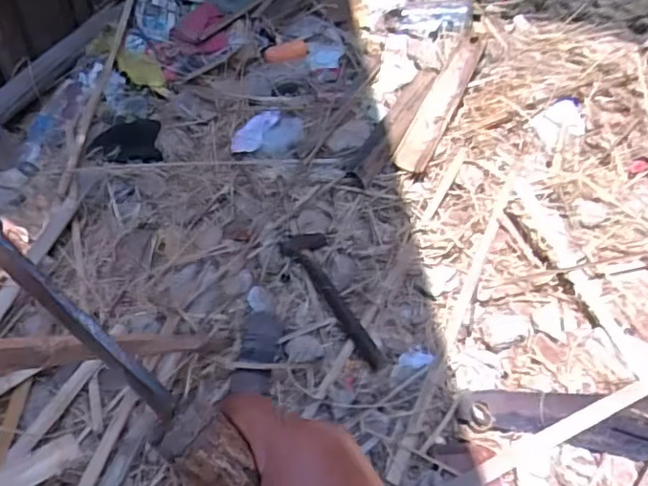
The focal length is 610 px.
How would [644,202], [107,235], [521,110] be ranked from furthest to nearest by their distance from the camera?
[521,110] → [644,202] → [107,235]

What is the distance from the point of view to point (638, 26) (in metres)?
1.30

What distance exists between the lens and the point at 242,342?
2.635 feet

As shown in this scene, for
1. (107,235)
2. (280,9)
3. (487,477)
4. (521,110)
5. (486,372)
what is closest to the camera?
(487,477)

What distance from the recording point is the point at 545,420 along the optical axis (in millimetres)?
751

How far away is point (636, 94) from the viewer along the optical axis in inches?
44.26

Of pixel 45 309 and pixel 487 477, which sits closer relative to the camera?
pixel 487 477

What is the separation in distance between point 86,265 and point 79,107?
1.092ft

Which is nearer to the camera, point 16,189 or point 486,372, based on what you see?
point 486,372

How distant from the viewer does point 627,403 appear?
0.75 meters

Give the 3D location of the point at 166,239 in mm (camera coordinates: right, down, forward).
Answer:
(-230, -5, 884)

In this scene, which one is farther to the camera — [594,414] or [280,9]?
[280,9]

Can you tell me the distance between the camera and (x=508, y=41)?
1.25 metres

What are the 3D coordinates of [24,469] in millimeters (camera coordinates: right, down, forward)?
(-277, 210, 562)

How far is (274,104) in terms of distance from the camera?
106.7cm

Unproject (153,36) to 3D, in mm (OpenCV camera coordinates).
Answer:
(-321, -388, 1142)

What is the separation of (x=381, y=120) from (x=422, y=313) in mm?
382

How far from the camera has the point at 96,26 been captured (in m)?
1.13

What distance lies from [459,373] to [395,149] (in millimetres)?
395

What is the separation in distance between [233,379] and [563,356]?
1.457 feet

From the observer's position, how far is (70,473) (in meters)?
0.70

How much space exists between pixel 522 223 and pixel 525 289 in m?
0.12

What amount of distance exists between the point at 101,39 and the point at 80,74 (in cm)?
8.6
